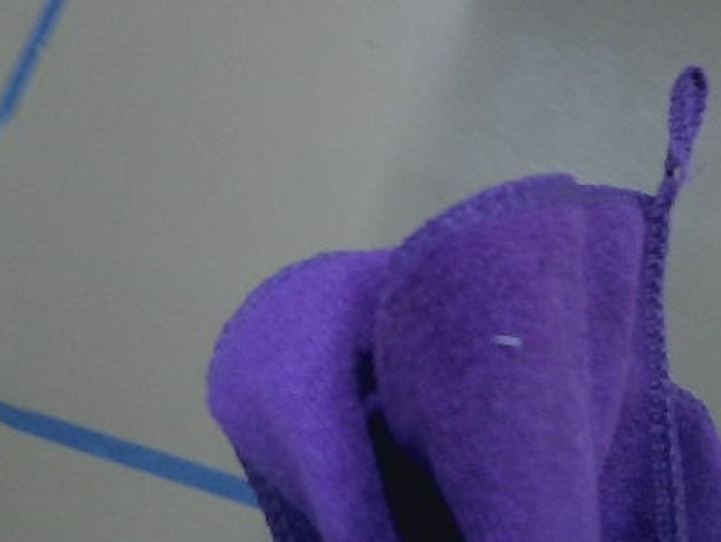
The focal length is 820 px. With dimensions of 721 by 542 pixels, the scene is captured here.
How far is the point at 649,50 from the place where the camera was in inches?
15.12

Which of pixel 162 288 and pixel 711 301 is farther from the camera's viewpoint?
pixel 162 288

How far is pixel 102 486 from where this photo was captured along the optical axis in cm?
35.9

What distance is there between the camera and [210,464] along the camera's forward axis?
35.6 cm

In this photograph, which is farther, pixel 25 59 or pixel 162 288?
pixel 25 59

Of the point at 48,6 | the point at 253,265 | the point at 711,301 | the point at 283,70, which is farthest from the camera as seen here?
the point at 48,6

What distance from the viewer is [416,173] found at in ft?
1.251

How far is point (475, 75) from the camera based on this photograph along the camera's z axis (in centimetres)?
39.1

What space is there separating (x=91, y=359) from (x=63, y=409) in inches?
0.95

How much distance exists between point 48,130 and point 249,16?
0.376 ft

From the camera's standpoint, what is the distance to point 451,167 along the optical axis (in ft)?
1.246

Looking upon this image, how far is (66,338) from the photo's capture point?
0.379 m

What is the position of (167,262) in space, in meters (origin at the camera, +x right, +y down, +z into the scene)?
(-0.089, -0.004, 0.384)

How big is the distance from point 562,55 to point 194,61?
0.596ft

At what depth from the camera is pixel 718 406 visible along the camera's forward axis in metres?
0.336

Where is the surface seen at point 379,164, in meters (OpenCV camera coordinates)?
(0.009, -0.050, 0.385)

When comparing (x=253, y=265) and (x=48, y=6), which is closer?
(x=253, y=265)

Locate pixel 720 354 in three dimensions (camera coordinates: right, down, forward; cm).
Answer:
(15.2, 3.5, 34.2)

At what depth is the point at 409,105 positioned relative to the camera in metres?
0.391

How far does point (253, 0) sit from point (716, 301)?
10.48 inches

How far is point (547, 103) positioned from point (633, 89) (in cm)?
4.0

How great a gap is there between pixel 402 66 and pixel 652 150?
0.125 m

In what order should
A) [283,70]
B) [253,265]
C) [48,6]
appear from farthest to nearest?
[48,6]
[283,70]
[253,265]
